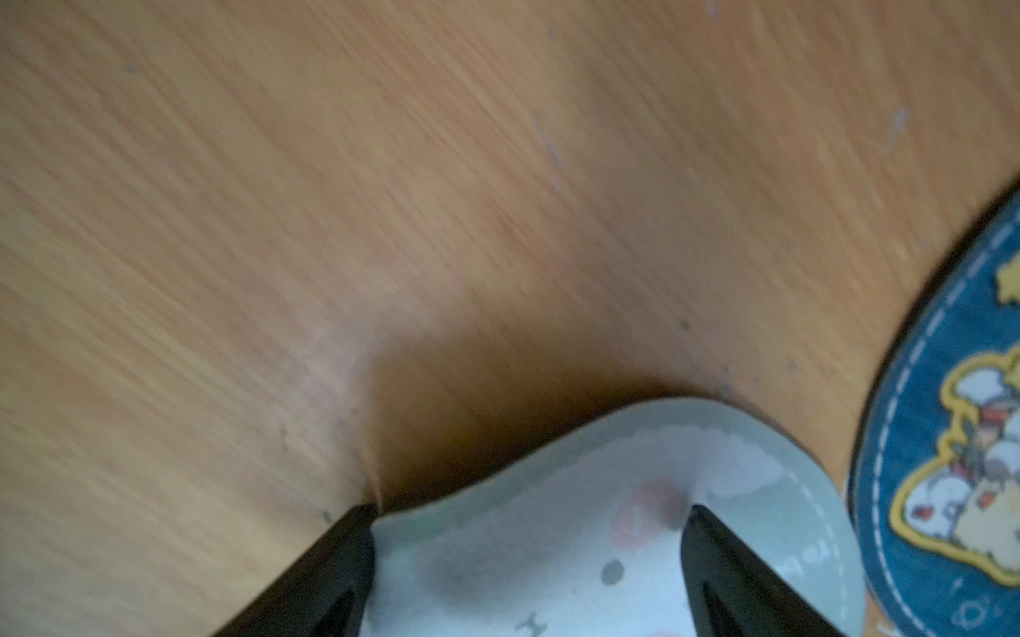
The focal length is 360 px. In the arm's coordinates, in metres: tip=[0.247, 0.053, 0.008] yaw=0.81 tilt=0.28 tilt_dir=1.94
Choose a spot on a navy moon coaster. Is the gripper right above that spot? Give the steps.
Navy moon coaster: pixel (936, 467)
Where the gripper would land: (515, 520)
Error right in the image: about 0.126 m
Error up in the image: about 0.005 m
Image right, in the arm's axes = (cos(yaw), sin(yaw)) = (cos(0.81), sin(0.81)) = (0.689, 0.724)
Image up, in the arm's axes = (-sin(yaw), cos(yaw)) = (-0.724, 0.689)
Move = error right * image right + error up * image up = 0.126 * (0.689, 0.724) + 0.005 * (-0.724, 0.689) = (0.083, 0.095) m
New position = tip + move = (0.247, 0.053) + (0.083, 0.095) = (0.330, 0.148) m
Length of the move = sqrt(0.083^2 + 0.095^2) = 0.126 m
Lined up (within 0.02 m)? 0.126 >= 0.02, so no
